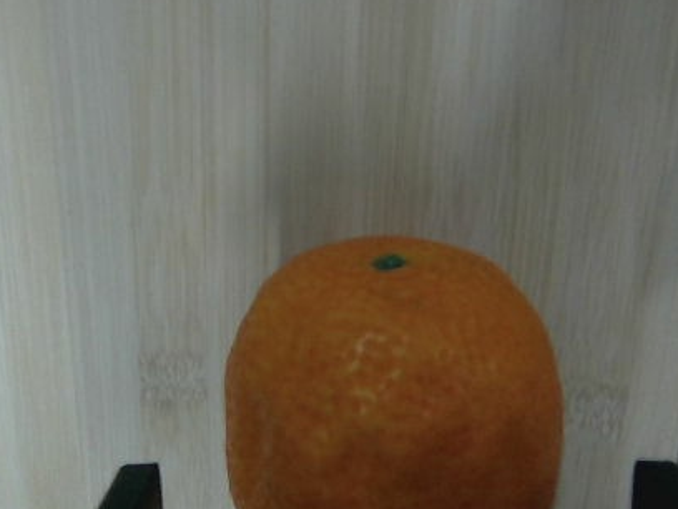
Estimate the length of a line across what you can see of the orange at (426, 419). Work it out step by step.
Physical size ≈ 6.4 cm
Endpoints: (226, 419), (560, 419)
Size in pixels = 560 - 226 = 334 px
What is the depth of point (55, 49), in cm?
16.5
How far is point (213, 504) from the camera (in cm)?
20.4
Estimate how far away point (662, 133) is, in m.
0.165
